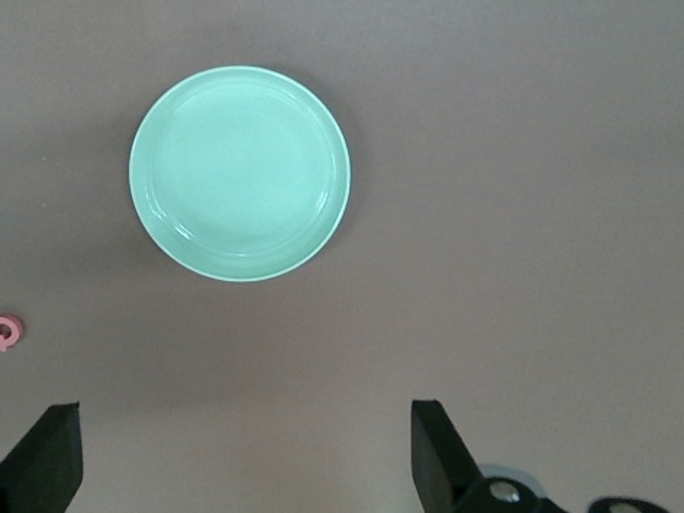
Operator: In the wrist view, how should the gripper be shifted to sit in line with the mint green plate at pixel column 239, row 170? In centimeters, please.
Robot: Shift 2.6 centimeters to the left and 5.3 centimeters up.
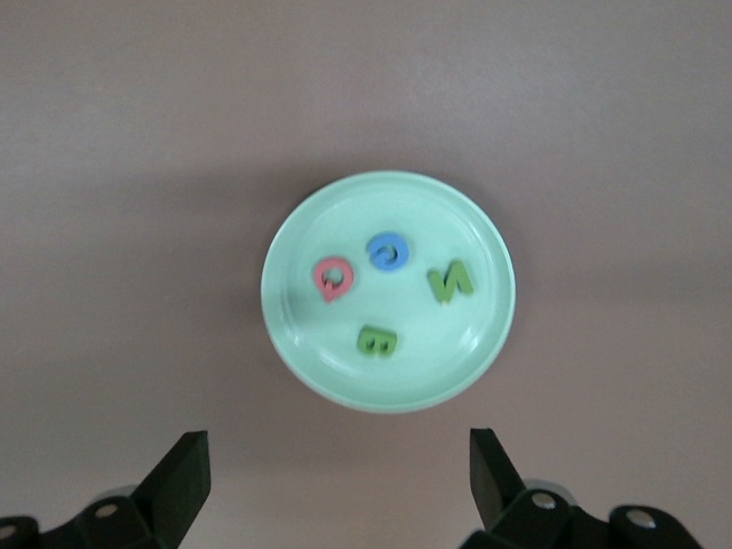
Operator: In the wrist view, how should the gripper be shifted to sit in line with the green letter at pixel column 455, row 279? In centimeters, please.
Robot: Shift 8.3 centimeters to the right and 3.4 centimeters up.
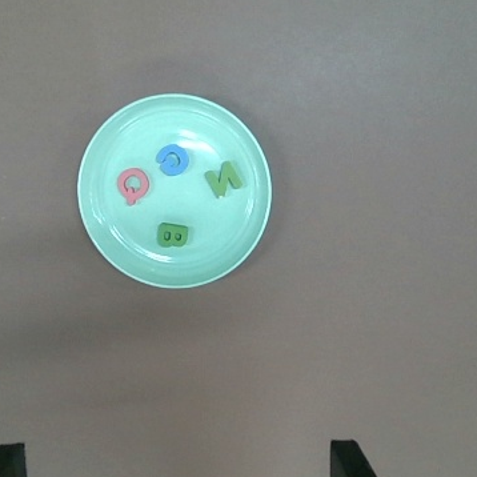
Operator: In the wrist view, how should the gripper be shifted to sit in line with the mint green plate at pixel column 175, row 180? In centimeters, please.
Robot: Shift 2.4 centimeters to the left and 10.2 centimeters up.
